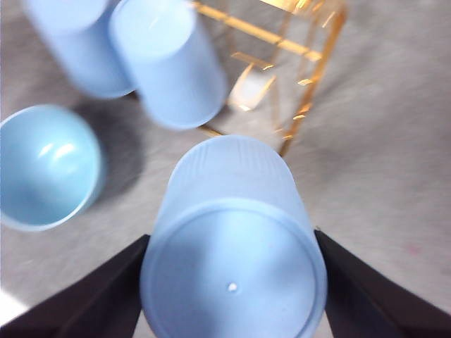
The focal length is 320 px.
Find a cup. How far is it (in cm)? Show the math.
Pixel: (234, 267)
Edges: (151, 236), (313, 236)
Apparent size = 313 - 151 = 162 px
Real size ~ 4.7 cm
Depth = focal length * real size / apparent size = 320 * 4.7 / 162 = 9.3 cm
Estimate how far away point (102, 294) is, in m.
0.08
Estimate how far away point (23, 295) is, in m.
0.34
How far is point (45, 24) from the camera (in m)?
0.22
